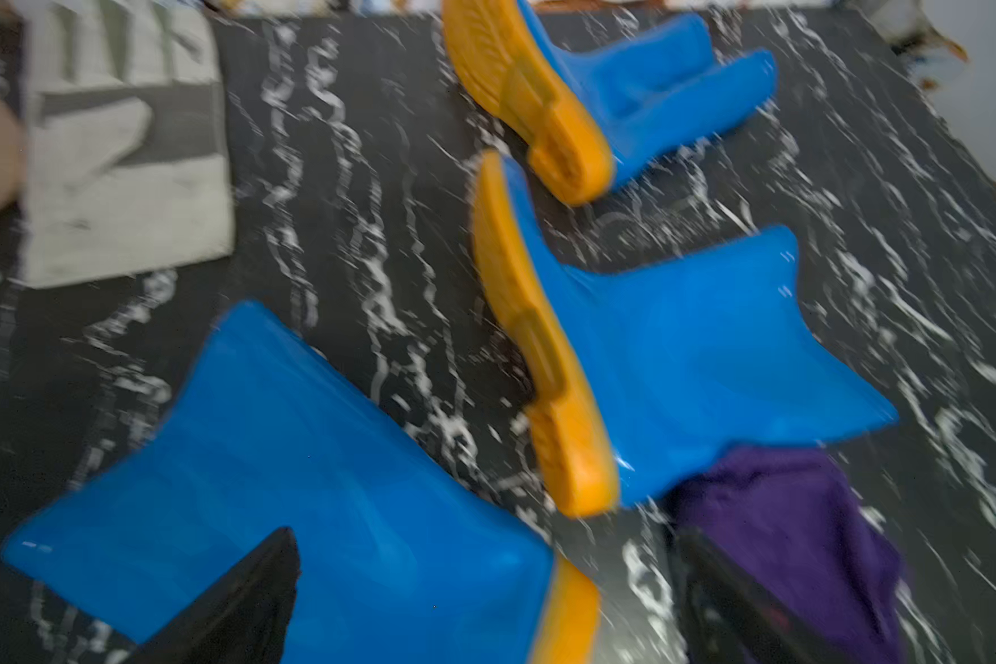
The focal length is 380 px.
to reach the purple cloth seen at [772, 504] do the jaws go right?
a. Yes b. No
a. Yes
Checking: how far is the purple cloth from my camera right now?
a. 127 millimetres b. 274 millimetres
b. 274 millimetres
